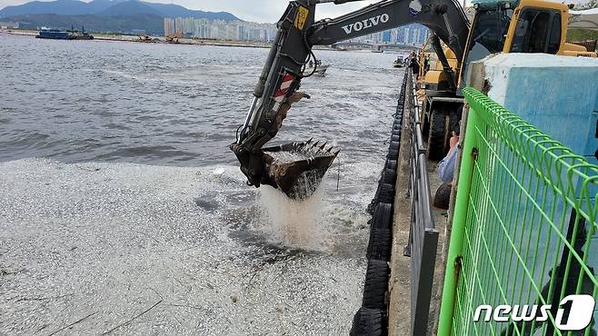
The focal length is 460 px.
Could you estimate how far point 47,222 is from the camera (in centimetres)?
747

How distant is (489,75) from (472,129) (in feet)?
1.09

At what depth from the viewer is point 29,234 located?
275 inches

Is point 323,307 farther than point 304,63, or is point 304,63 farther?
point 304,63

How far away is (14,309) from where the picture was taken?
514cm

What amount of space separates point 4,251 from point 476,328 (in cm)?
665

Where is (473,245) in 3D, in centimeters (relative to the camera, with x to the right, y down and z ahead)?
(79, 35, 208)

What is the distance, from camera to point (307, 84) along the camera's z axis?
3350 cm

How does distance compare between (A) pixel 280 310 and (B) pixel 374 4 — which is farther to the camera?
(B) pixel 374 4

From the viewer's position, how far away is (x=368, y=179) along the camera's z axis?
424 inches

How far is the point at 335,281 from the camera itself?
5875 mm

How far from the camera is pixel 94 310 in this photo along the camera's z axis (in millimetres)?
5137

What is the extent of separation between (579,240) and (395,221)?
3.69 meters

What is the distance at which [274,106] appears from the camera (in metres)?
6.56

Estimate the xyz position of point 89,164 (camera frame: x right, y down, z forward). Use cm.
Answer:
(-520, -8, 1138)

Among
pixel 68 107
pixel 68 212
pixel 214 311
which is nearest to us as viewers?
pixel 214 311

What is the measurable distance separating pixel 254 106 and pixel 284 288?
2.58 meters

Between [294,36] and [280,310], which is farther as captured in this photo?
[294,36]

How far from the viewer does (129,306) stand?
521 centimetres

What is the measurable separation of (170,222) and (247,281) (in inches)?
97.0

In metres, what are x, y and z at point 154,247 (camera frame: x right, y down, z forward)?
(-2.14, 1.17, 6.75)

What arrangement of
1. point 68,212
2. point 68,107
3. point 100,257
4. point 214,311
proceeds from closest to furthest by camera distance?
1. point 214,311
2. point 100,257
3. point 68,212
4. point 68,107

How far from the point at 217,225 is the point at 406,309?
4.62 metres
